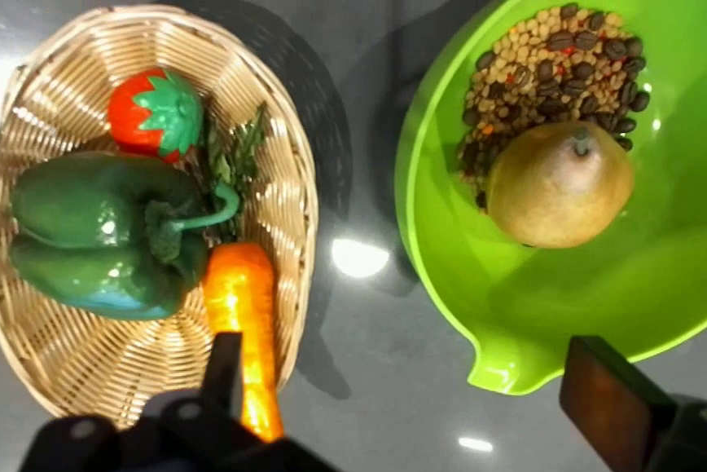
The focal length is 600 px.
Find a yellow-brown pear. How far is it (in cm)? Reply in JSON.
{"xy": [559, 191], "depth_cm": 26.6}
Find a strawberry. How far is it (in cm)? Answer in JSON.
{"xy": [142, 115], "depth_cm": 27.2}
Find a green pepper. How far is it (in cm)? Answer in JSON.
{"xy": [101, 237], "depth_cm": 25.2}
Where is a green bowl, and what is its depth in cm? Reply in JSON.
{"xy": [687, 265], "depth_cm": 31.3}
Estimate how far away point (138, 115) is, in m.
0.27
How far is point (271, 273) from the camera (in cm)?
31.0
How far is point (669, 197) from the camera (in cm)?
33.0
